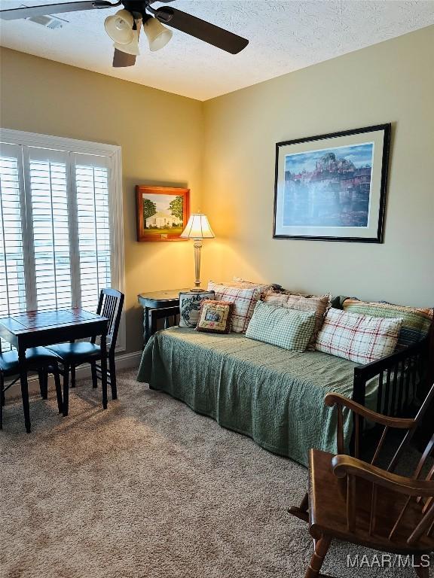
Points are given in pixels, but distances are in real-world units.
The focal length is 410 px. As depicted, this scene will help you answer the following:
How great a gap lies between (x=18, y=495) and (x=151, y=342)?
5.09 ft

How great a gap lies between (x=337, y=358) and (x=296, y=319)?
0.42m

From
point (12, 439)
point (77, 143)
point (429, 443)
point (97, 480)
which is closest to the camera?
point (429, 443)

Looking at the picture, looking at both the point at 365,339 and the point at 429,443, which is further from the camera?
the point at 365,339

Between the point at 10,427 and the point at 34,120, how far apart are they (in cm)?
239

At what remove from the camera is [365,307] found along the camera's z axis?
2994mm

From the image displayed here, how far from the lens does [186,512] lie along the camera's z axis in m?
2.07

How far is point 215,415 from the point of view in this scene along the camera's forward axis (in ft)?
9.91

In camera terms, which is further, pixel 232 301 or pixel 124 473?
pixel 232 301

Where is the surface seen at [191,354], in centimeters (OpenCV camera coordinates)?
(-20, 51, 317)

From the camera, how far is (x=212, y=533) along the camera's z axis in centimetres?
193

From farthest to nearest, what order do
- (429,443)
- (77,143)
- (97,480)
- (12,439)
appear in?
(77,143) → (12,439) → (97,480) → (429,443)

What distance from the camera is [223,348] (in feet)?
10.1

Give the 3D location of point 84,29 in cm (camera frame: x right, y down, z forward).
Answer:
(-91, -177, 278)

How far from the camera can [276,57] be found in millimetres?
3225

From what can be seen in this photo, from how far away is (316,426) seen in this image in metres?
2.37

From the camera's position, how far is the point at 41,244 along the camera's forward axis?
3.44 meters

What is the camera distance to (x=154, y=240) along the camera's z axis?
4.17m

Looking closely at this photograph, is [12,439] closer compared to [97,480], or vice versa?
[97,480]

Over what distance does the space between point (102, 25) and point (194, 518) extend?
3.06m

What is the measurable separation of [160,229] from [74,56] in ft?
5.49

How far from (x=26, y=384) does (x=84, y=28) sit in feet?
8.11

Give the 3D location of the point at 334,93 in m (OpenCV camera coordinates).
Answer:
(0.95, -1.58, 3.29)
